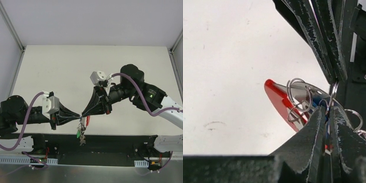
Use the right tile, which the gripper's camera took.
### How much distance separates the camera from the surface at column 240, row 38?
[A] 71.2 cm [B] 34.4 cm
A

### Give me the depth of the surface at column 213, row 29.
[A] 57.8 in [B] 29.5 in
B

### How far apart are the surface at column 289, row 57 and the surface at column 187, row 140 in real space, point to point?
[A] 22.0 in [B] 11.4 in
B

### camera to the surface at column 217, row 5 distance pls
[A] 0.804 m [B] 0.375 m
A

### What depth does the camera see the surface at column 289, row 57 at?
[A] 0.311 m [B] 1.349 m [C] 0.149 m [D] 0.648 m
D

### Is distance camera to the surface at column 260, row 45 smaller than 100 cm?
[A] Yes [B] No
A

